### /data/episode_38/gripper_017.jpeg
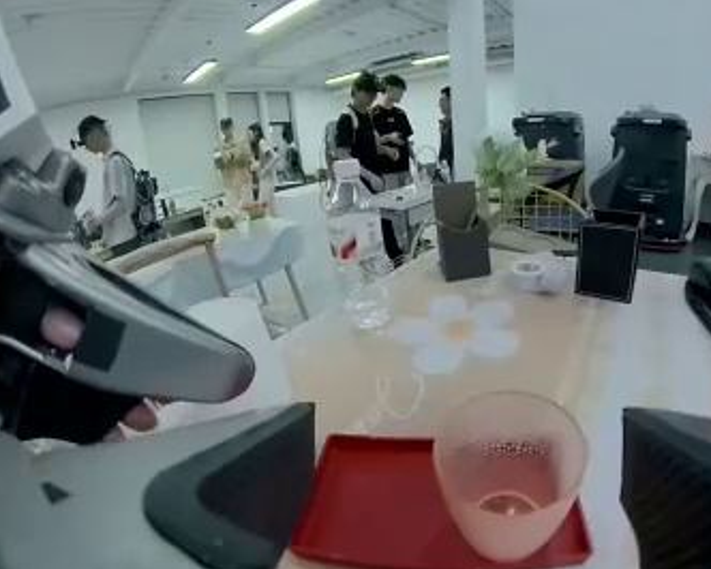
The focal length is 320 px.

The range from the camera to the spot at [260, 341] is 338 mm.
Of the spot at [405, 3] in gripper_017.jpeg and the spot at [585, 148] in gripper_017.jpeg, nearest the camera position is the spot at [585, 148] in gripper_017.jpeg.
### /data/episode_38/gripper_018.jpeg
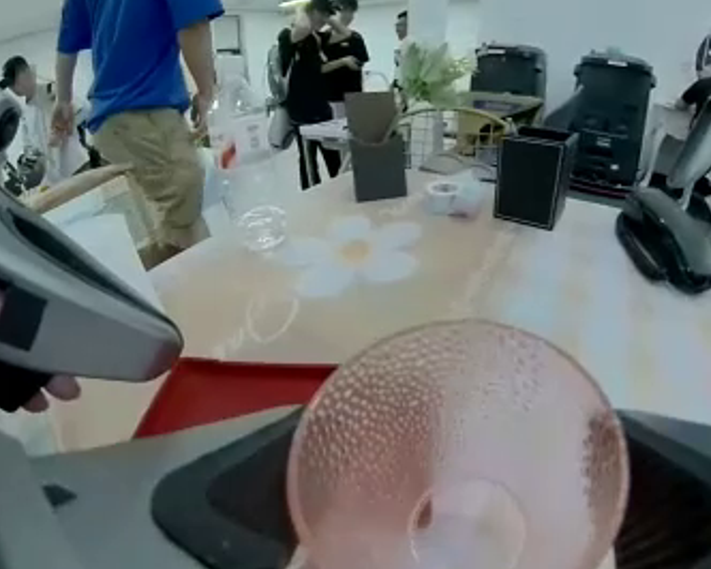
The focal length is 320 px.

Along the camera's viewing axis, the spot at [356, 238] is 408 mm out.
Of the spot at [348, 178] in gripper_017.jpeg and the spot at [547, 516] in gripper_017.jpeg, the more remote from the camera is the spot at [348, 178] in gripper_017.jpeg.
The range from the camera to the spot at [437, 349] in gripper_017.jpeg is 379 mm.
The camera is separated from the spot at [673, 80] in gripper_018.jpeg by 1462 mm.
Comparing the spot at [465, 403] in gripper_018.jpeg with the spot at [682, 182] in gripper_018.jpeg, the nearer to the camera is the spot at [465, 403] in gripper_018.jpeg.
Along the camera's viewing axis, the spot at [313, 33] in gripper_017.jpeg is 3472 mm out.
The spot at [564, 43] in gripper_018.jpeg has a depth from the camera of 1848 mm.
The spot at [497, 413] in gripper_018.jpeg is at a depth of 84 mm.
